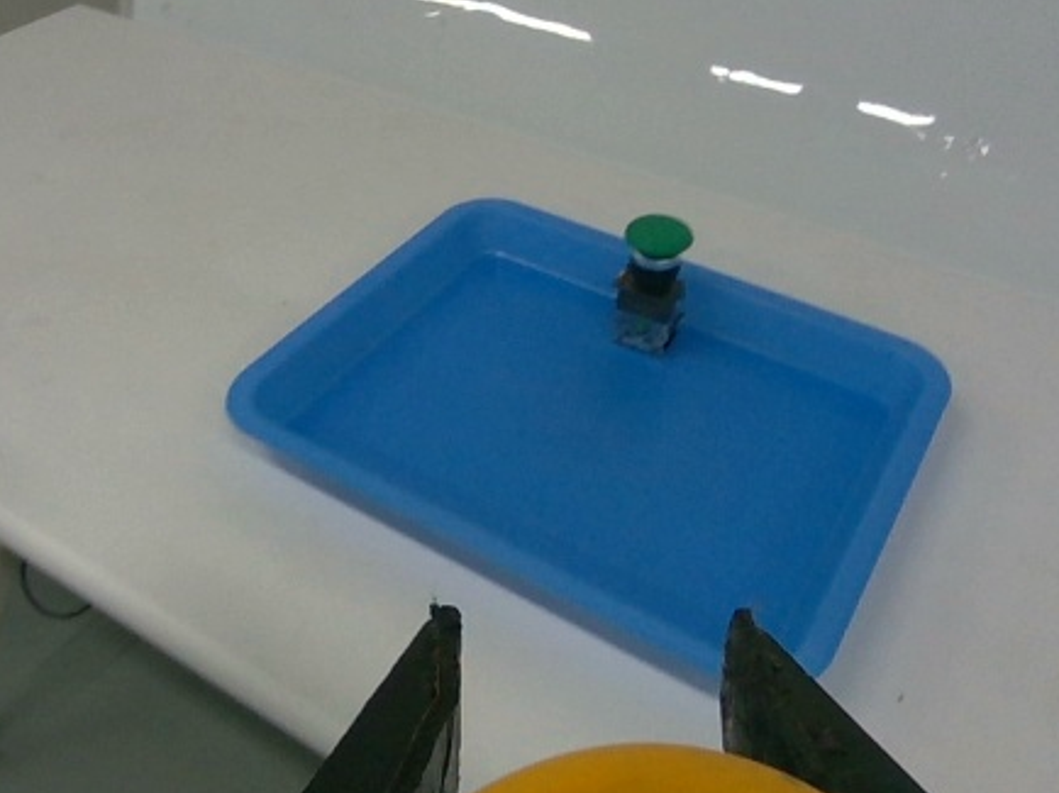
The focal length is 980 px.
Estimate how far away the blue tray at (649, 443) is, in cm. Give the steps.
Actual size ≈ 32.2 cm
Edge pixels: (332, 301), (880, 547)
Apparent size = sqrt((880 - 332)^2 + (547 - 301)^2) = 601 px
Distance from the camera = focal length * actual size / apparent size = 980 * 32.2 / 601 = 52.5 cm
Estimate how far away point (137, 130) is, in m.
0.79
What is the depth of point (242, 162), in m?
0.75
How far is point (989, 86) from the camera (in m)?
0.62
